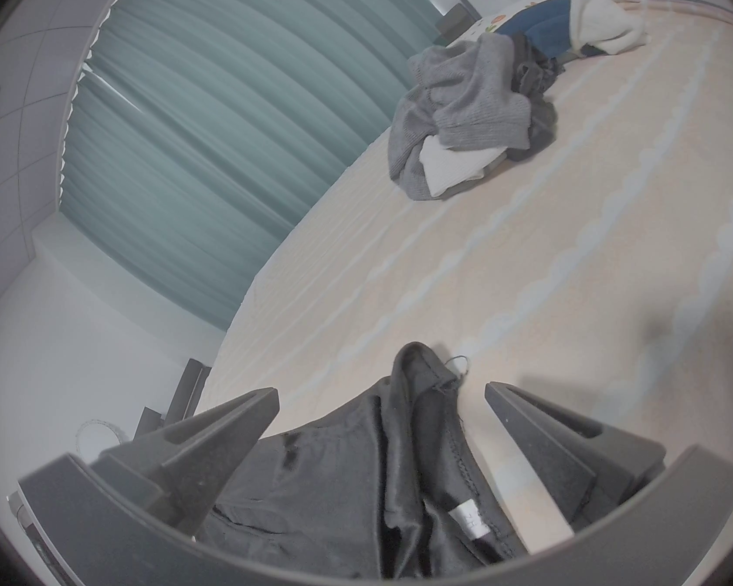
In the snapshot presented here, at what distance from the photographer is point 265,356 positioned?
427 mm

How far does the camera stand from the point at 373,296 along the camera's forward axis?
0.248m

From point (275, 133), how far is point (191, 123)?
603 millimetres

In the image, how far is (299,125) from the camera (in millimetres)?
1112

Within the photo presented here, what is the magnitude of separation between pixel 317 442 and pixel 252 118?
159.9 cm

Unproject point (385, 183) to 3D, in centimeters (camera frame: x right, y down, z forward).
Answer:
(3.8, -22.4, 43.2)

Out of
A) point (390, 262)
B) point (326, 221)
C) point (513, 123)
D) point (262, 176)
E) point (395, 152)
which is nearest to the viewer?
point (513, 123)

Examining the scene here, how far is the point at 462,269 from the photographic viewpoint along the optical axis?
0.558ft

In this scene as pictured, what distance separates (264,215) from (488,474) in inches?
68.59

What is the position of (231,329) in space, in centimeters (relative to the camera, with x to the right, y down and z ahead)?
(-68.2, 18.9, 104.9)

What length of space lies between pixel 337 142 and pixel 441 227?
4.318 feet

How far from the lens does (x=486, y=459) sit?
0.300 feet

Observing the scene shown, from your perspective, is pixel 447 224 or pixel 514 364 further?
pixel 447 224

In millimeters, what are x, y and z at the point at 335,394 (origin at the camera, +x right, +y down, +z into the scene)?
(-30, 98, 208)

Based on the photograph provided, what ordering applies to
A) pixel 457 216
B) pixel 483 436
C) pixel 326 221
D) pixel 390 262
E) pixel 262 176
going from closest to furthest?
pixel 483 436 → pixel 457 216 → pixel 390 262 → pixel 326 221 → pixel 262 176

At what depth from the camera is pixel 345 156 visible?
1.258 m

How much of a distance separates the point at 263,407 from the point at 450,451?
0.094 meters

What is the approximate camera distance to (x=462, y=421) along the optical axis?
0.369ft

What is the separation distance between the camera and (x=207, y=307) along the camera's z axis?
2080 mm

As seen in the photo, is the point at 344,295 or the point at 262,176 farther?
the point at 262,176

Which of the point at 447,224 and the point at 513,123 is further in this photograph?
the point at 447,224

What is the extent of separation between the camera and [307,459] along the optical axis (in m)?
0.165

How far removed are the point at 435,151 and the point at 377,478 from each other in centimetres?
29.3
